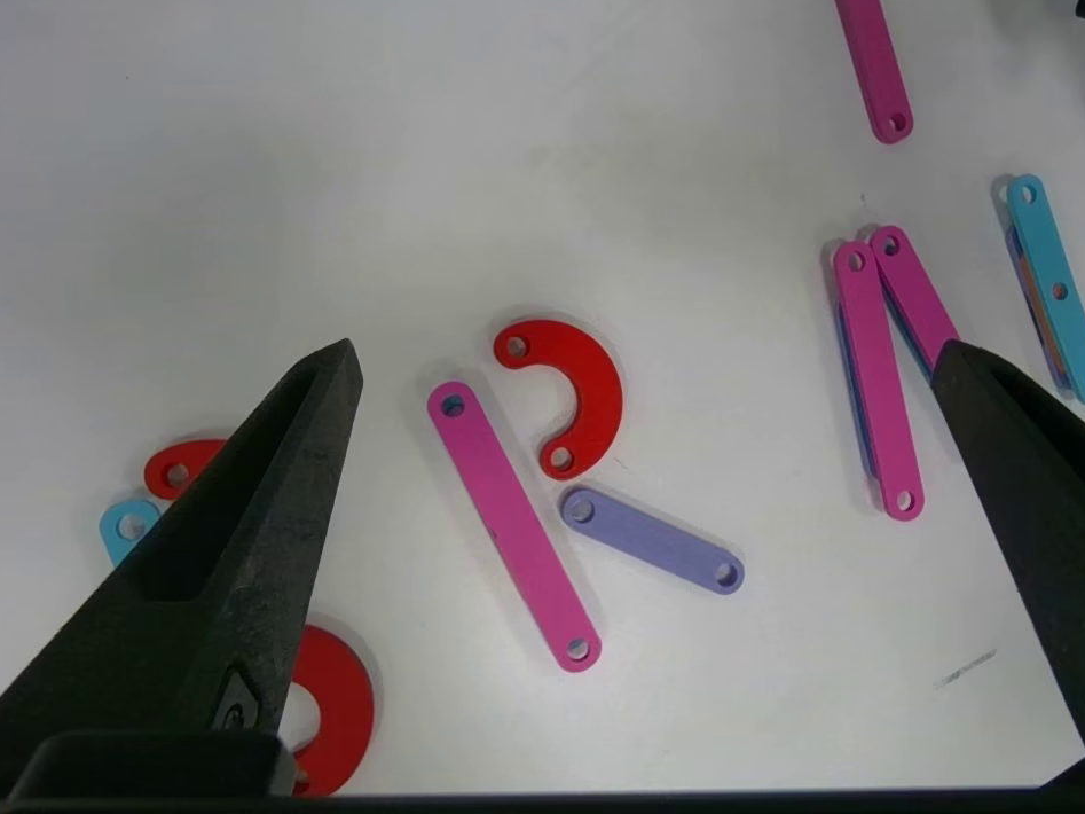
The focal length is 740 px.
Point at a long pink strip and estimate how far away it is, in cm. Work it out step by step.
Position in the image: (855, 261)
Endpoints: (849, 242), (904, 519)
Span in pixels = sqrt((904 - 849)^2 + (519 - 242)^2) = 282 px
Physical span: about 12.9 cm
Depth = focal length * physical span / span in pixels = 740 * 12.9 / 282 = 33.9 cm
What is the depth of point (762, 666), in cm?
33.3
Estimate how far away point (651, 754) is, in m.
0.32
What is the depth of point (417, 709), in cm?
30.0
